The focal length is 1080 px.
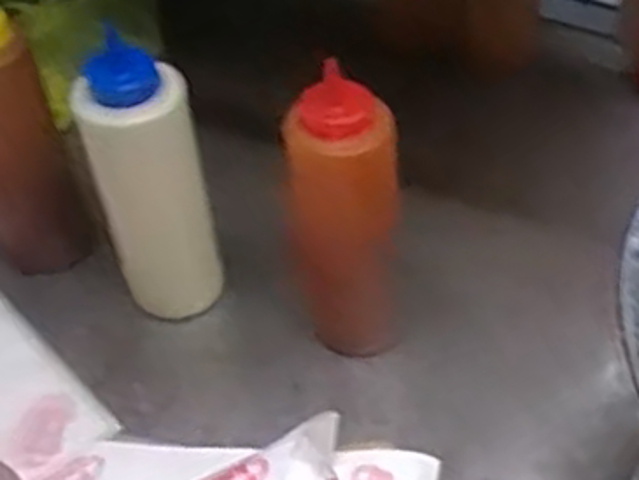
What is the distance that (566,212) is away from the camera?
0.872 m

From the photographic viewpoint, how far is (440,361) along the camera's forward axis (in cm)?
70.4

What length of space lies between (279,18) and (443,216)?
267 mm

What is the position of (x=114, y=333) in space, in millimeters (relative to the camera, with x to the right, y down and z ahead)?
(-132, 62, 763)

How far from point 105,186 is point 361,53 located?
34.8 cm

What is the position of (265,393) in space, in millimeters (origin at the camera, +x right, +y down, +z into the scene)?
(-31, 95, 696)

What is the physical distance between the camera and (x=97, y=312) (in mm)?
782

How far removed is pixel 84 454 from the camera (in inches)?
26.80

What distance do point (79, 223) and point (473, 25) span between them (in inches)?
14.51

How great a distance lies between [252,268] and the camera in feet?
2.553

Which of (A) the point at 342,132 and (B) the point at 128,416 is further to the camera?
(B) the point at 128,416

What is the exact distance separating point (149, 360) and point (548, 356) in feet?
0.851

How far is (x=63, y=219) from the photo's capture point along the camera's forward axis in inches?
31.41

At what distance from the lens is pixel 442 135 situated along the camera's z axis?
2.987 feet

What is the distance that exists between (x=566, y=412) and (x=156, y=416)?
0.829 ft

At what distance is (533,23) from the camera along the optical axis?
3.002 feet

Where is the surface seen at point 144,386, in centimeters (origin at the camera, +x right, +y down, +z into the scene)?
(-10.7, 9.2, 72.2)

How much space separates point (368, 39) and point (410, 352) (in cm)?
34.7

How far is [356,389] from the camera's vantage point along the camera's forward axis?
0.687 meters
